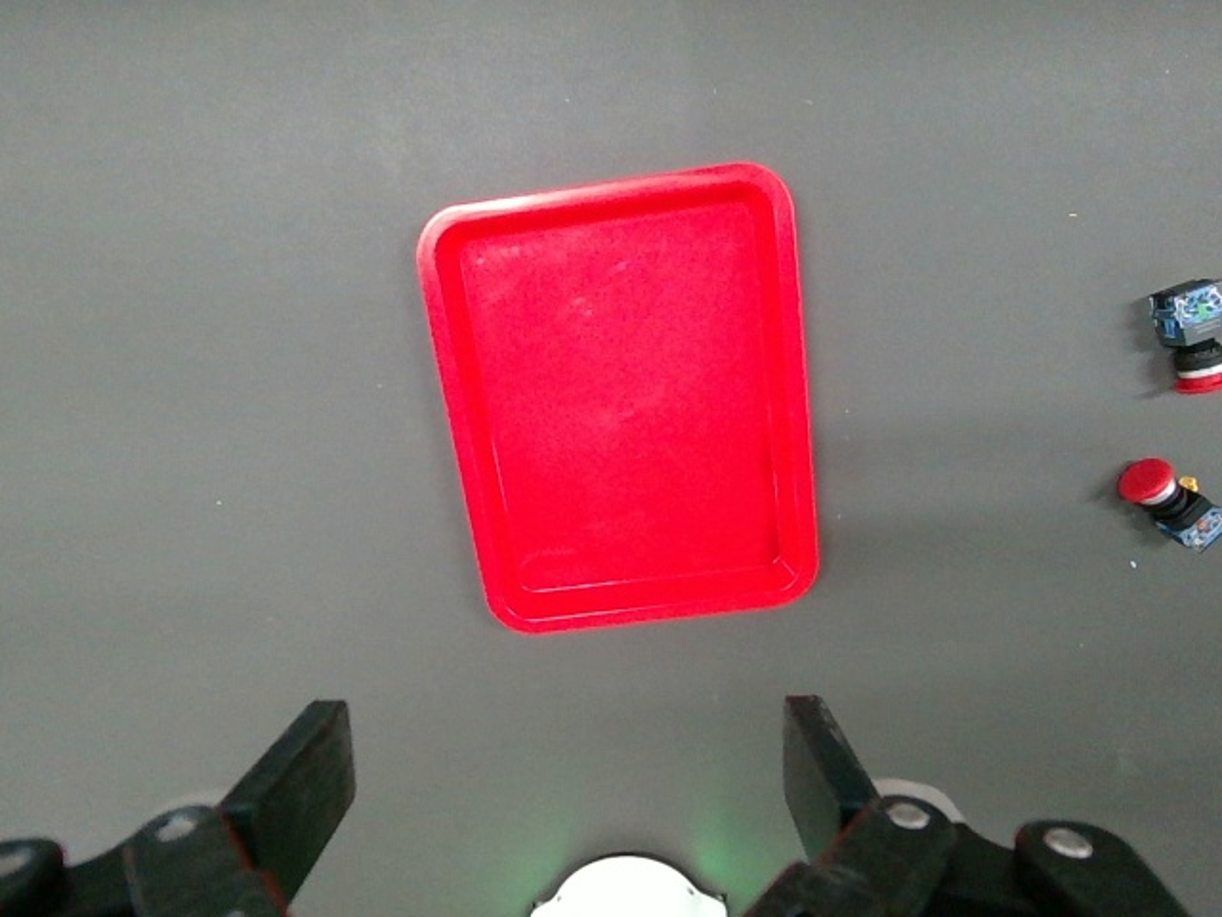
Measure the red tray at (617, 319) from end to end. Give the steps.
Real size ≈ 33.5 cm
Edge pixels: (597, 183), (663, 618)
Apparent size = √((663 − 597)² + (618 − 183)²) = 440 px
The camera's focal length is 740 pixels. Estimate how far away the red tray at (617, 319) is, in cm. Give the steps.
Depth = focal length × real size / apparent size = 740 × 33.5 / 440 = 56.3 cm
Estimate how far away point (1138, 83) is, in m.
0.505
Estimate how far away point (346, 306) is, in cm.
55.7
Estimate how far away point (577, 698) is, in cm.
65.0
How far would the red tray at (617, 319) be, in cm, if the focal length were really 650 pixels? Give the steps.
Depth = focal length × real size / apparent size = 650 × 33.5 / 440 = 49.5 cm
